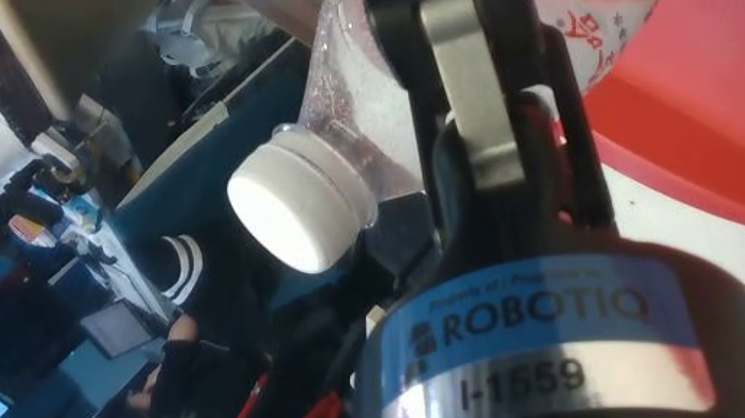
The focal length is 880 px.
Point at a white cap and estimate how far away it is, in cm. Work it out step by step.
Position in the image: (295, 194)
Opposite edges: (253, 152), (350, 248)
Size in pixels = √((350 − 253)² + (248 − 152)²) = 136 px
Real size ≈ 3.6 cm
Distance from the camera = focal length × real size ÷ size in pixels = 880 × 3.6 ÷ 136 = 23.3 cm
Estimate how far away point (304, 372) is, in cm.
265.3
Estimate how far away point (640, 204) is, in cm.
52.4
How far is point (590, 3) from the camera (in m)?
0.20
